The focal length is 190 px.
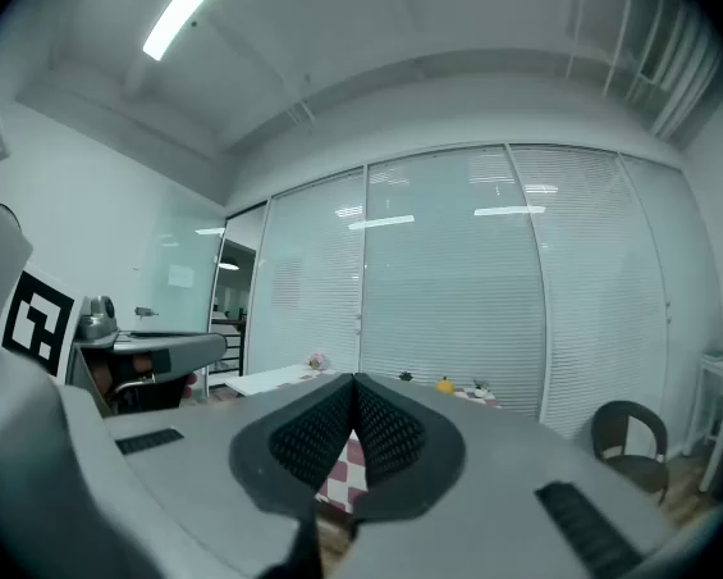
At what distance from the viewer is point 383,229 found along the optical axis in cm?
124.6

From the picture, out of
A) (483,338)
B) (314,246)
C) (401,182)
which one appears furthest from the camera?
(314,246)

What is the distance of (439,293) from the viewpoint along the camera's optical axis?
1.05 metres

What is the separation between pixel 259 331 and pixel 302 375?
0.75 meters

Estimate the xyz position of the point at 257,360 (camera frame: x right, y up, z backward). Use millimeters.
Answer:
(-871, -608, -1470)

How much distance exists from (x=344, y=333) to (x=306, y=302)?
1.258ft

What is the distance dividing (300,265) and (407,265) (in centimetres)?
82.8

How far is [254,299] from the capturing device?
5.294 feet

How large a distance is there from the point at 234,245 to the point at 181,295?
1.02m

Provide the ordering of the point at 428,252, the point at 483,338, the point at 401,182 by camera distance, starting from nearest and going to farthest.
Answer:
1. the point at 483,338
2. the point at 428,252
3. the point at 401,182

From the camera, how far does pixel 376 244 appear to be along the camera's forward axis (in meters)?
1.25

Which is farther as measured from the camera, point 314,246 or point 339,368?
point 314,246

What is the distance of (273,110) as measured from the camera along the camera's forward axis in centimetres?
157.1

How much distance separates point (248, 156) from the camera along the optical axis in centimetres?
225.7

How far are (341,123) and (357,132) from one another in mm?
324

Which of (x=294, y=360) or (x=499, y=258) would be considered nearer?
(x=499, y=258)

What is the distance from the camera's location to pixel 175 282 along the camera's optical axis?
1.60 meters

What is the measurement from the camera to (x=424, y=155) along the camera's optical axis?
1.21 metres

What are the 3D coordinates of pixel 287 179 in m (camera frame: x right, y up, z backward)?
(-0.755, 1.118, -1.734)

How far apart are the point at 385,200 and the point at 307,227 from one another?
2.207 feet

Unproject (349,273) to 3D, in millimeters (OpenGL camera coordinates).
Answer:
(-77, 107, -1287)

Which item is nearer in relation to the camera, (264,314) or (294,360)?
(294,360)

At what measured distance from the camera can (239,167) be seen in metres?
2.30
